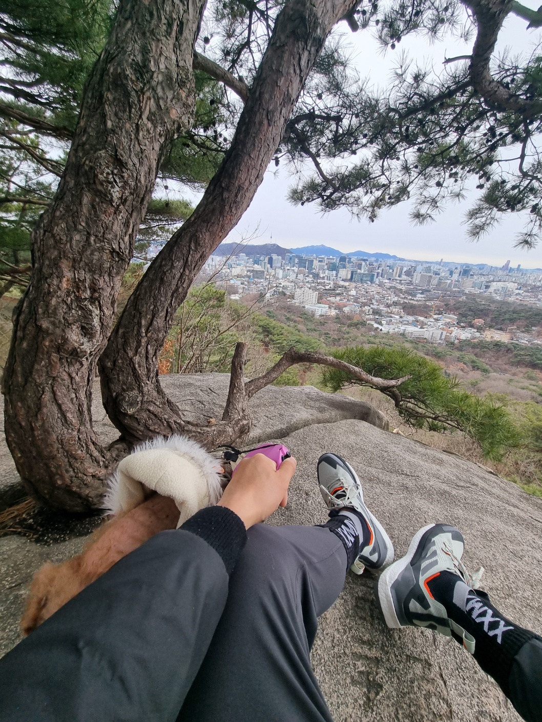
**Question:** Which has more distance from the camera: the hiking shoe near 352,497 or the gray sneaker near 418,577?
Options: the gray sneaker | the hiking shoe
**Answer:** the hiking shoe

